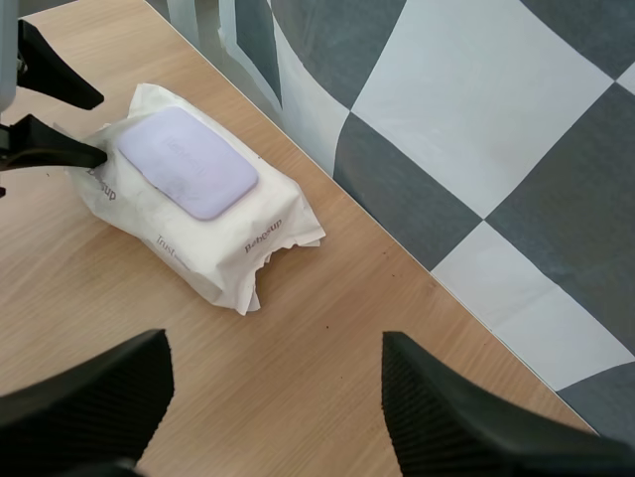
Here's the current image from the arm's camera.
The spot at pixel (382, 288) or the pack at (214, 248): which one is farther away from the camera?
spot at pixel (382, 288)
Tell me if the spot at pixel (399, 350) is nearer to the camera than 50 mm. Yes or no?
No
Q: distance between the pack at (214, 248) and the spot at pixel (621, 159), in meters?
0.264
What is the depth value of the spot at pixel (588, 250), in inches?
10.4
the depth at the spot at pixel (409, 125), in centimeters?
32.7
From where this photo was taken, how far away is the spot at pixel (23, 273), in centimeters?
32.2
